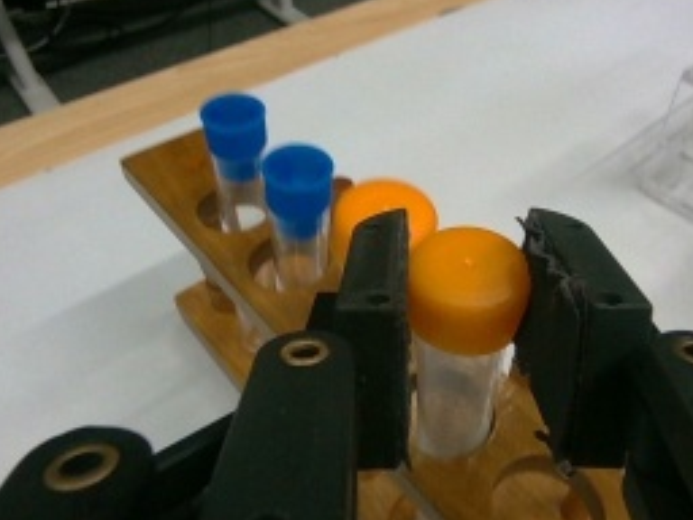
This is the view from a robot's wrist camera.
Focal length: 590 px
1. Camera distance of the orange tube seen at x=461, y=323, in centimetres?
Around 8.5cm.
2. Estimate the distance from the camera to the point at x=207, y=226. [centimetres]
Approximately 17.9cm.
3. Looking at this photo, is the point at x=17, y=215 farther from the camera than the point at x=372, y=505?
Yep
